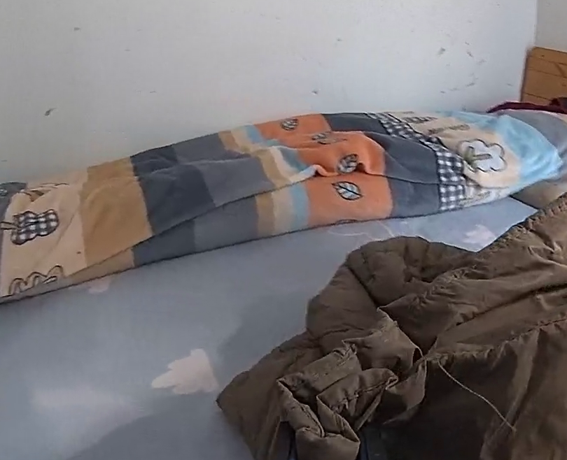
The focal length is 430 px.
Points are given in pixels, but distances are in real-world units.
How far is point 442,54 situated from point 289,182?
864mm

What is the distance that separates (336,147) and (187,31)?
0.546 m

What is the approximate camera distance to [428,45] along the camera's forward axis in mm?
1250

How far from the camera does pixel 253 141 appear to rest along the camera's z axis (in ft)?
3.395

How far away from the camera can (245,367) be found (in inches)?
19.13

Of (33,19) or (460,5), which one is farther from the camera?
(460,5)

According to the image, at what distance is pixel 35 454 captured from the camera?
0.365 meters

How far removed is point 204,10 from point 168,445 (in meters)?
1.027

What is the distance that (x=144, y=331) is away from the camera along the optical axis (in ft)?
1.843

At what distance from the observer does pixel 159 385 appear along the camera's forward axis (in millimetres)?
465

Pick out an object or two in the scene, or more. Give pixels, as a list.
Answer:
- brown jacket (507,346)

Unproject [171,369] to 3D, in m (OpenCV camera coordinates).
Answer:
(-0.139, 0.163, 0.489)

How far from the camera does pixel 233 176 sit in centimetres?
77.4

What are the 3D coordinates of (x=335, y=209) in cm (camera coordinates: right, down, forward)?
(9.6, -3.9, 79.8)

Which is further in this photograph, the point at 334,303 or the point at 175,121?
the point at 175,121

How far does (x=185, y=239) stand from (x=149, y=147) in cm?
49.7

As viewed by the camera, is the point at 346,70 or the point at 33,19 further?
the point at 346,70

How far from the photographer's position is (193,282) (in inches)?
26.38
